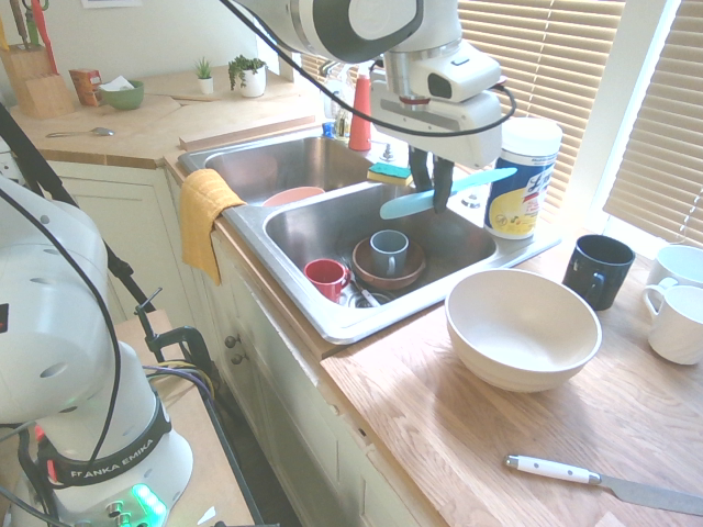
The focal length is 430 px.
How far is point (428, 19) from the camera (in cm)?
41.5
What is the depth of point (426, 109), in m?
0.493
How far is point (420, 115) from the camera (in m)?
0.505
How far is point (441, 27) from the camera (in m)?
0.423
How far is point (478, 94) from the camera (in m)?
0.435
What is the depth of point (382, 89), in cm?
54.0
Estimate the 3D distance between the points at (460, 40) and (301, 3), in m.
0.169
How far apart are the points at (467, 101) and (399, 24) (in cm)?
10.1
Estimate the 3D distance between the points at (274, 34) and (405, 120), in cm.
17.9
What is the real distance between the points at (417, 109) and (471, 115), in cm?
9.4
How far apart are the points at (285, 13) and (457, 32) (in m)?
0.172
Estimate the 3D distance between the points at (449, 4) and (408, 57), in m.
0.059
